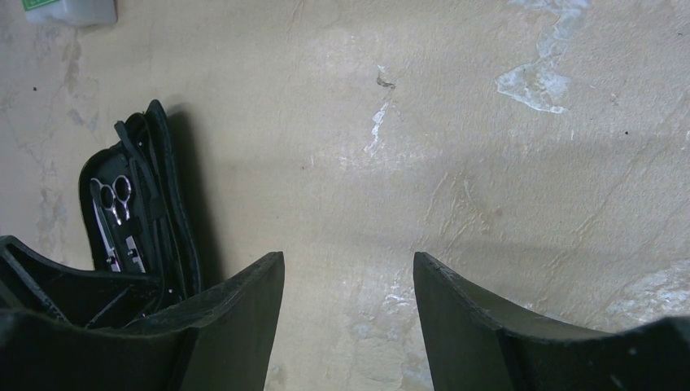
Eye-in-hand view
Prompt: Must the end effector translate rightward to align with the black case @ (140, 158)?
Options: Yes | No
Response: No

Prompt: distance from camera to the black case @ (140, 158)?
Options: 11 inches | 17 inches
Response: 11 inches

